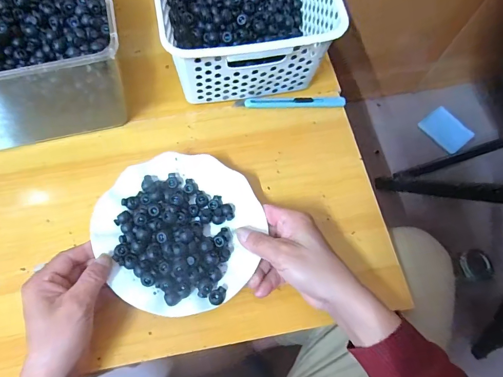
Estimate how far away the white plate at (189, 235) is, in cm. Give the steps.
Edge pixels: (89, 231), (268, 231)
True span parallel to the image plane ≈ 19.8 cm
Apparent span = 268 - 89 = 179 px
Focal length ≈ 350 px
Distance = focal length * true span / apparent span = 350 * 19.8 / 179 = 38.7 cm
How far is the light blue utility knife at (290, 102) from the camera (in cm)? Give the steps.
Edge pixels: (235, 104), (346, 101)
True span parallel to the image plane ≈ 15.0 cm
Apparent span = sqrt((346 - 235)^2 + (104 - 101)^2) = 111 px
Distance = focal length * true span / apparent span = 350 * 15.0 / 111 = 47.3 cm
